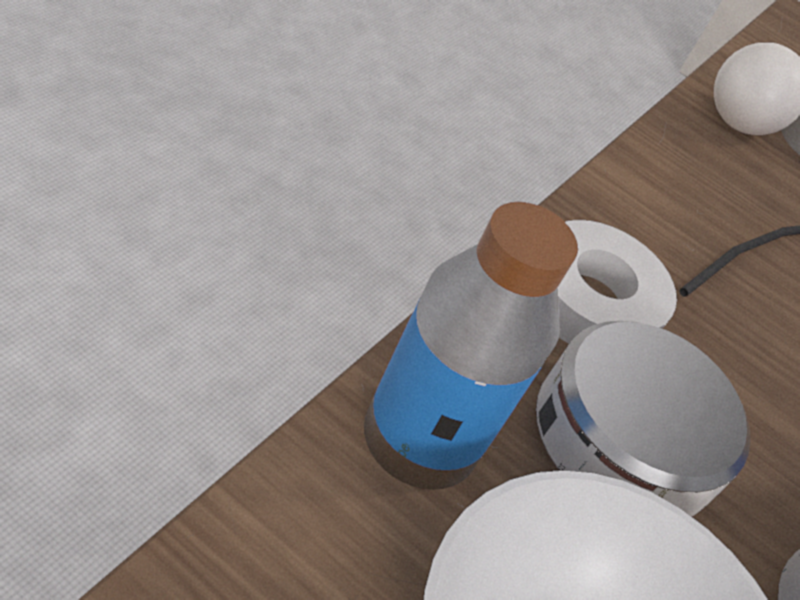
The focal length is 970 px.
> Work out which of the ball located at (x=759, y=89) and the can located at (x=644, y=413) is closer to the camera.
The can.
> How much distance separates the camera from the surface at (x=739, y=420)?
15.8 inches.
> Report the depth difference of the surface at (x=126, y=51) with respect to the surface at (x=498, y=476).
57.1 inches.
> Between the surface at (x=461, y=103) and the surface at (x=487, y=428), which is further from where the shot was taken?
The surface at (x=461, y=103).
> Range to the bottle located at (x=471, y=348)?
12.5 inches.
